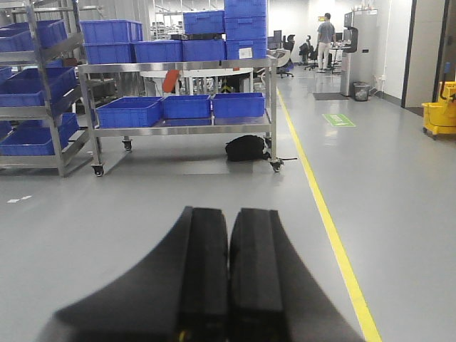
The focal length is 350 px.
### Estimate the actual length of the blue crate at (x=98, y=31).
About 43.8 centimeters

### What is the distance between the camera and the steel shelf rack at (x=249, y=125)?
About 263.6 centimeters

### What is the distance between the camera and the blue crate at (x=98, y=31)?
About 249.1 centimeters

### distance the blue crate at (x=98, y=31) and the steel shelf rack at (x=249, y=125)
About 126.0 centimeters

